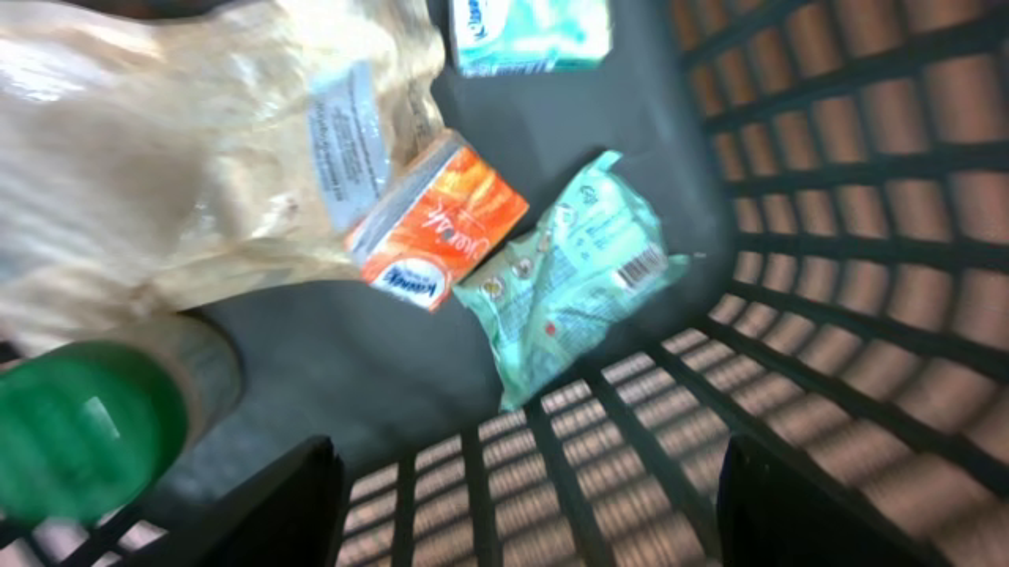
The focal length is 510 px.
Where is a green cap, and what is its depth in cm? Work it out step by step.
Location: (87, 426)
Edges: (94, 340), (94, 522)
Apparent span = 522 − 340 = 182 px
Real span ≈ 7.0 cm
Depth = focal length × real span / apparent span = 510 × 7.0 / 182 = 19.6 cm
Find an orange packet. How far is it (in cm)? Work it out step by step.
Location: (442, 221)
Edges: (378, 287), (489, 167)
Apparent span = √((489 − 378)² + (287 − 167)²) = 163 px
Real span ≈ 7.6 cm
Depth = focal length × real span / apparent span = 510 × 7.6 / 163 = 23.8 cm
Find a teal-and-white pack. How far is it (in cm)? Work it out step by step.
Location: (528, 32)
Edges: (450, 38), (610, 38)
Apparent span = 610 − 450 = 160 px
Real span ≈ 7.8 cm
Depth = focal length × real span / apparent span = 510 × 7.8 / 160 = 24.9 cm
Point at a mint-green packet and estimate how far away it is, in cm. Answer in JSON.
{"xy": [576, 270], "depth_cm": 26.2}
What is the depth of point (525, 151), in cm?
27.0
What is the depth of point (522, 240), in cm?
26.2
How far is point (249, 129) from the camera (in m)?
0.228
